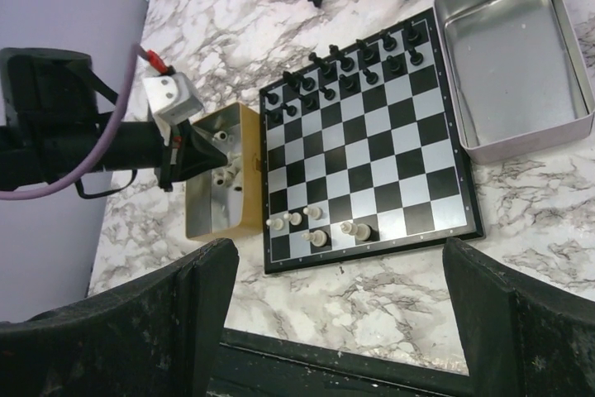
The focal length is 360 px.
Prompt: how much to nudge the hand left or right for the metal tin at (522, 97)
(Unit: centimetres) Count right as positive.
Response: +18

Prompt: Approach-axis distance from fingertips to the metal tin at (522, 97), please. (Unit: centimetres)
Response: 24

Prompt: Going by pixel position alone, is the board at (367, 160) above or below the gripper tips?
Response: above

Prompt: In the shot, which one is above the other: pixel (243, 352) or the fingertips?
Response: the fingertips

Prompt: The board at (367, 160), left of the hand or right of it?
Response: right

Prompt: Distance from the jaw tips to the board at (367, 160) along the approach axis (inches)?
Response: 9

